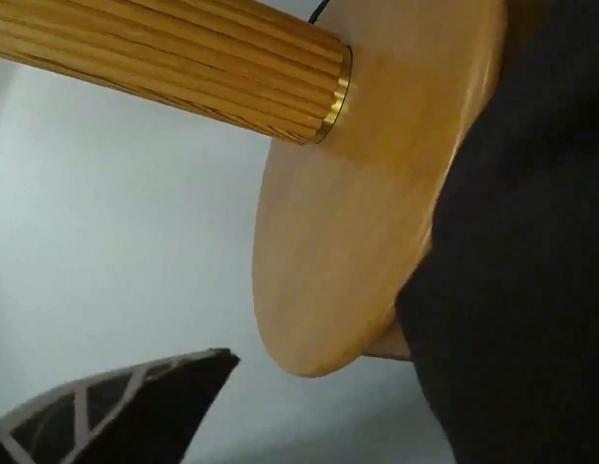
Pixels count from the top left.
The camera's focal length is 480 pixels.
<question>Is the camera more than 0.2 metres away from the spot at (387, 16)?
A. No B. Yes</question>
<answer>B</answer>
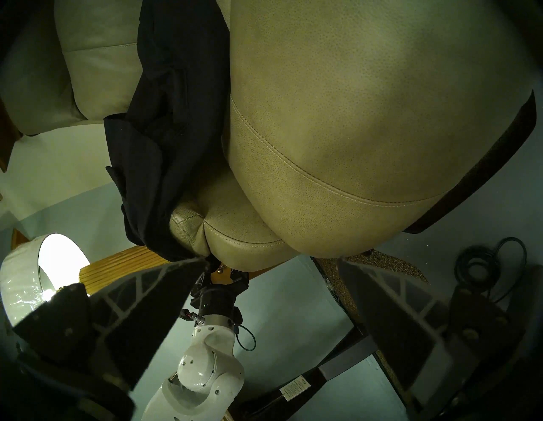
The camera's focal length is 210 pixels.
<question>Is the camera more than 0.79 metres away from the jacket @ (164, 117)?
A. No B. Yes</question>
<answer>A</answer>
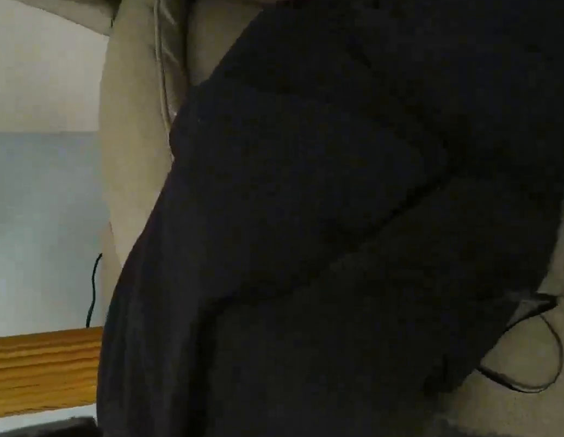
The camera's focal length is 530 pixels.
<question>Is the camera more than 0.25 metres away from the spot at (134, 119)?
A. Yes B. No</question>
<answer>A</answer>
